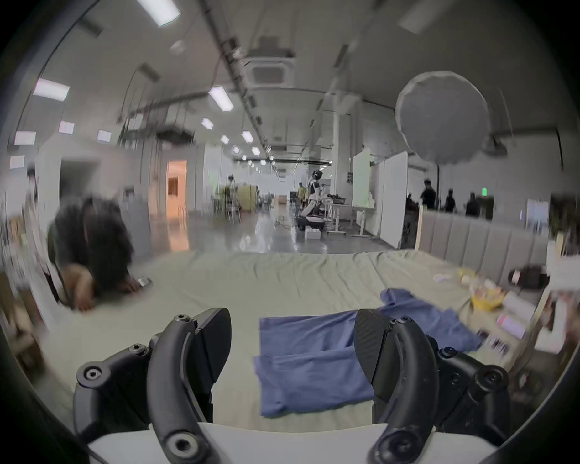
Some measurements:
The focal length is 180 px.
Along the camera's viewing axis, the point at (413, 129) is 103 cm out.
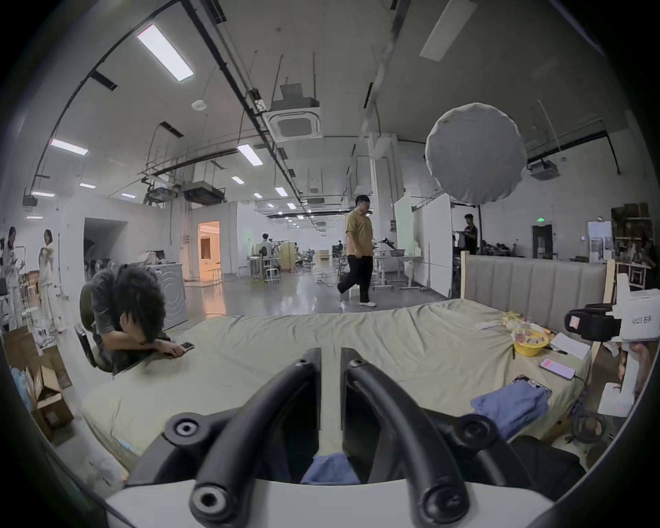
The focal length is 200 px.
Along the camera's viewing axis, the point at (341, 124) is 524 cm out.
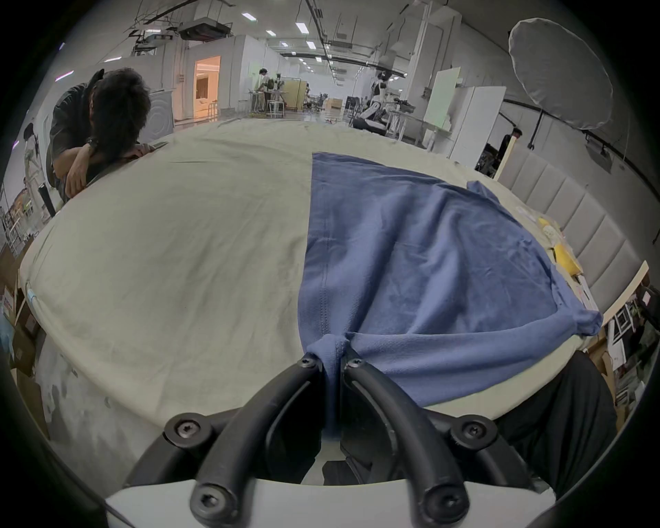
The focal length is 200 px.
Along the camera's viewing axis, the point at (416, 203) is 28 cm out.
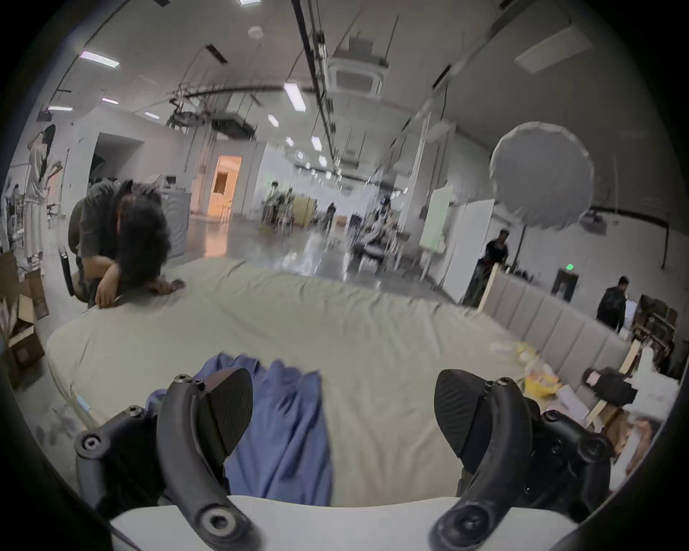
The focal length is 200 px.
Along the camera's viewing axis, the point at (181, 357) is 39 cm out.
